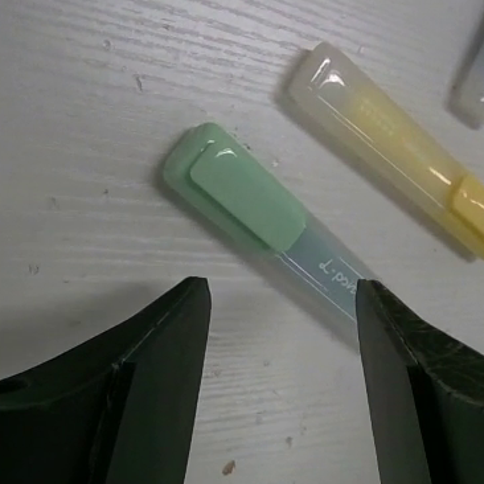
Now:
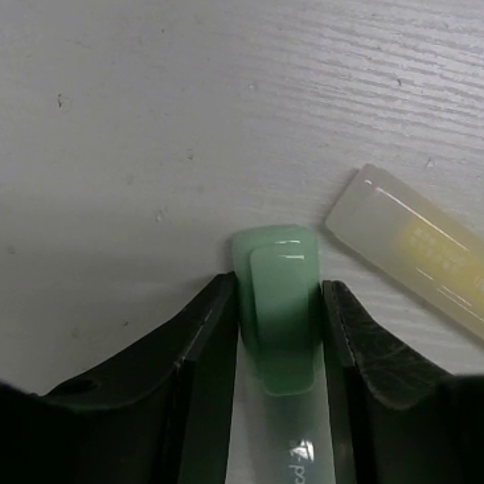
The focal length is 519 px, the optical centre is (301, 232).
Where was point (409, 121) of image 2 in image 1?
[346, 12]
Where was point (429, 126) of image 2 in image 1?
[360, 18]
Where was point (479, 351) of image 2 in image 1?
[396, 205]
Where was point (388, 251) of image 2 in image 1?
[339, 118]
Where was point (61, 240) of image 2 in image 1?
[34, 104]
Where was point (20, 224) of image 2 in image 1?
out of view
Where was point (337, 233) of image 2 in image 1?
[299, 103]
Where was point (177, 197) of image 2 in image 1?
[154, 66]
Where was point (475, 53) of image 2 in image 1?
out of view
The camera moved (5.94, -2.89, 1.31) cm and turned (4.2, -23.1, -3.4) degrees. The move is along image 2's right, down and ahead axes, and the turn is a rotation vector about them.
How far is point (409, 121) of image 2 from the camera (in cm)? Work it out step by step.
Match in image 1: (346, 12)
Lens distortion: small
Without the rotation = (346, 12) rotated by (-4.2, 23.1, 3.4) degrees = (587, 40)
Parallax in x = 587 - 409 = 178 px
Pixels from centre = 587 - 301 = 286 px
Depth = (focal length * move right - pixels from centre * move ahead) / parallax = (519 * 5.94 - 286 * 1.31) / 178 = (3082.86 - 374.66) / 178 = 2708.2 / 178 = 15.2 cm
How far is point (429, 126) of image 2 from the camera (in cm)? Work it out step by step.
Match in image 1: (360, 18)
Lens distortion: small
Without the rotation = (360, 18) rotated by (-4.2, 23.1, 3.4) degrees = (604, 45)
Parallax in x = 604 - 429 = 175 px
Pixels from centre = 604 - 301 = 303 px
Depth = (focal length * move right - pixels from centre * move ahead) / parallax = (519 * 5.94 - 303 * 1.31) / 175 = (3082.86 - 396.93) / 175 = 2685.93 / 175 = 15.3 cm
